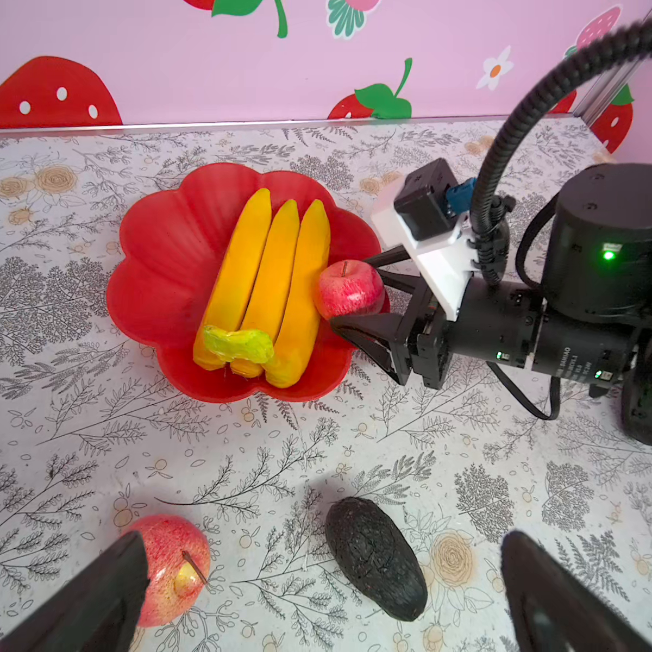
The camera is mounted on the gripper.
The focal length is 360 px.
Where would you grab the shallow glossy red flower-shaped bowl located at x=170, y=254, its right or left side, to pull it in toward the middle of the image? Right
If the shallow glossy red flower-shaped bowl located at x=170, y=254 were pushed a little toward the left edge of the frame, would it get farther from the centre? Yes
